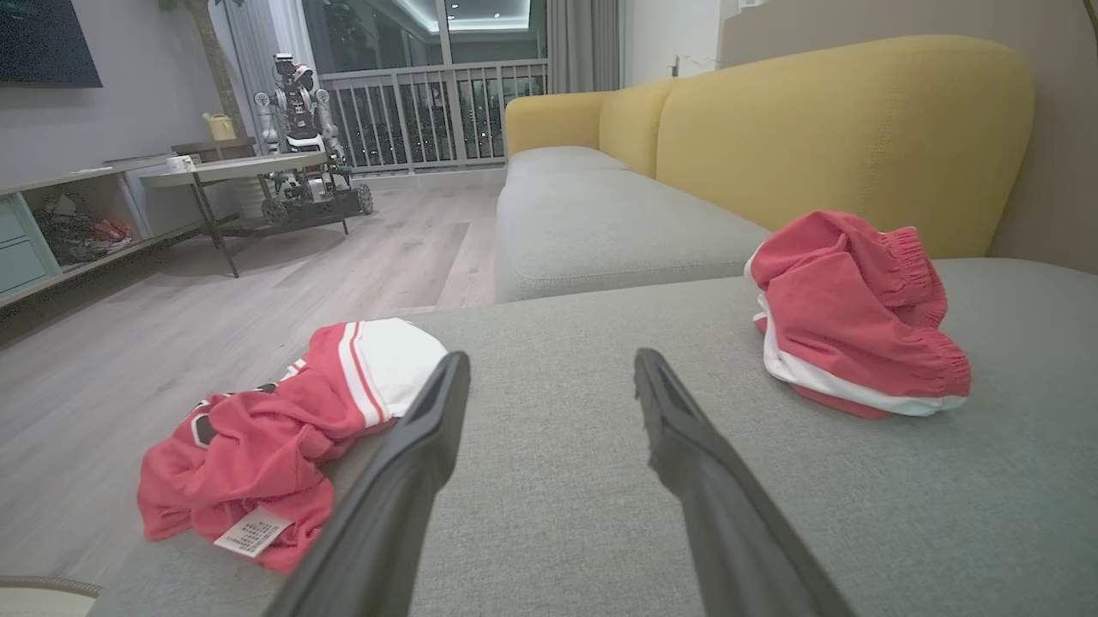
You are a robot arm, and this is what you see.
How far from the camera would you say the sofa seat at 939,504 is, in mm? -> 227 millimetres
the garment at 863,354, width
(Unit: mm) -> 144 millimetres
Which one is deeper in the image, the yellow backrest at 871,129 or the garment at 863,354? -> the yellow backrest
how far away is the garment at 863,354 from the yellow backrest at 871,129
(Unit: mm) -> 559 millimetres
